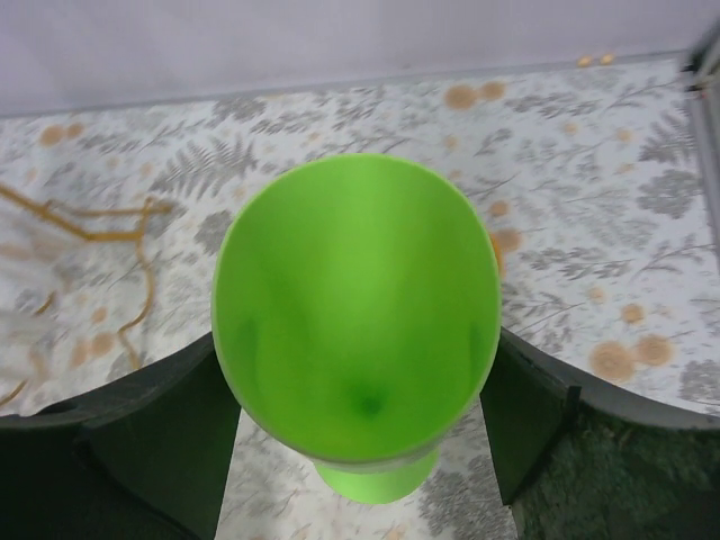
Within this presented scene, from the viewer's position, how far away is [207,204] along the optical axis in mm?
575

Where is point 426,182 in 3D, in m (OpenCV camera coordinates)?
(0.018, -0.026, 0.123)

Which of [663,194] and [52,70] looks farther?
[52,70]

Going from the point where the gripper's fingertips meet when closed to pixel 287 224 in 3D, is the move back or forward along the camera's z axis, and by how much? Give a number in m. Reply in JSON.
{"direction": "back", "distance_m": 0.018}

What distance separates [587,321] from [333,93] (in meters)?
0.425

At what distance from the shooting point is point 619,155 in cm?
49.3

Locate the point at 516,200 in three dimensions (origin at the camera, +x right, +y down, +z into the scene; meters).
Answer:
(0.173, -0.084, 0.498)

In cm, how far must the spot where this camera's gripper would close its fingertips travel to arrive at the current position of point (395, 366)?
4.0

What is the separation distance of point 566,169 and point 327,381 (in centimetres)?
43.8

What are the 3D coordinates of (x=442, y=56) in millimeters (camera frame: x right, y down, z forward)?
(101, -279, 559)

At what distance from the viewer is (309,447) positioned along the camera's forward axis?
0.105 meters

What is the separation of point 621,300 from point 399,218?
0.398m

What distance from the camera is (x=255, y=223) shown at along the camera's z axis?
122 mm

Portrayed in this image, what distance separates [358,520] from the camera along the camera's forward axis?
0.423m

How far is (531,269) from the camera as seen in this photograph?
1.543ft

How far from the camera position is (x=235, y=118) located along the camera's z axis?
24.12 inches

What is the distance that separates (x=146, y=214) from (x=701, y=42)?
0.723 meters

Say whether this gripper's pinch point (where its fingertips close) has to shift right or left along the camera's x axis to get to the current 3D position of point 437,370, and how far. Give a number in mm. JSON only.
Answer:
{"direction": "right", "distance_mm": 27}

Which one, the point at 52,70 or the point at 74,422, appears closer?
the point at 74,422

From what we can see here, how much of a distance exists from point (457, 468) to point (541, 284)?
20.6 cm

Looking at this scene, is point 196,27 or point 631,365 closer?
point 631,365

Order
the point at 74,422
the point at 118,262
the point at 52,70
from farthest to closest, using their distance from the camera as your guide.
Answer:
the point at 52,70 > the point at 118,262 > the point at 74,422

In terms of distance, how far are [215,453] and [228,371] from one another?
0.086 feet

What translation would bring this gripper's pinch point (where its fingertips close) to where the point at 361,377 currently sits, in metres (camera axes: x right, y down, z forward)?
(0.000, 0.025, 0.039)

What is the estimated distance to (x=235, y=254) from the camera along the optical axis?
0.118 meters

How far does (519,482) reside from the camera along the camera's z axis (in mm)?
104

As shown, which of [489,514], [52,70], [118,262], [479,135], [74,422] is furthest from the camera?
[52,70]
